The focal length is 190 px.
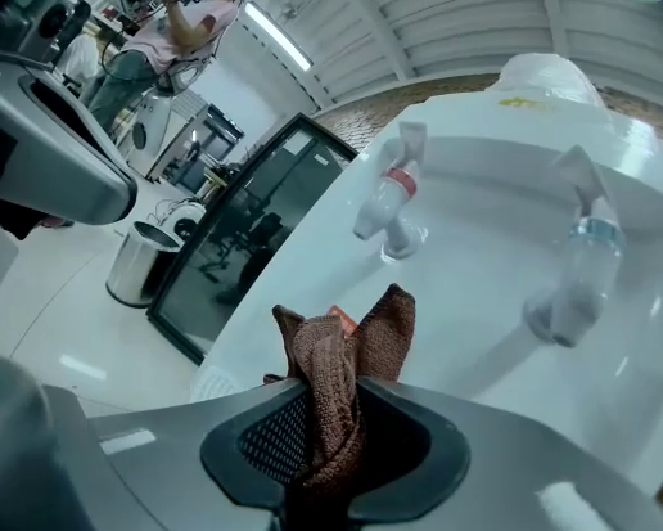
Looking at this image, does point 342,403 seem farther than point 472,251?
No

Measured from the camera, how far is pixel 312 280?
17.6cm

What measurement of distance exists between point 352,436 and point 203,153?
448.7 cm

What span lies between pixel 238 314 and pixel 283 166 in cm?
66.4

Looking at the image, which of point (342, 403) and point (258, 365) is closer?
point (342, 403)

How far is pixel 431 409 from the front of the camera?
5.5cm

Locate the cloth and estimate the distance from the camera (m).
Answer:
[342,377], 0.083 m

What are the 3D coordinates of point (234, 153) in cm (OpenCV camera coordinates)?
(-176.7, -206.6, 312.4)

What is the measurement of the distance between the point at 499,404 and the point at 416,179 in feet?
0.437

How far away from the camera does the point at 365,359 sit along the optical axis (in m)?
0.103

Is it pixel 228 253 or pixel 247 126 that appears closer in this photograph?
pixel 228 253

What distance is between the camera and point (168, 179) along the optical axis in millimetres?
3078

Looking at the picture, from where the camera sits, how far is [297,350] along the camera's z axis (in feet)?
0.337

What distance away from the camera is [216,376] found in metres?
0.153

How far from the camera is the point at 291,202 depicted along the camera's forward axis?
0.687 metres

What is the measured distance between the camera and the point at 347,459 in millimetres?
57

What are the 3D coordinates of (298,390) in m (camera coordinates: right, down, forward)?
(-0.017, 0.061, 0.084)

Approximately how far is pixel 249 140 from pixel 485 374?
13.561ft
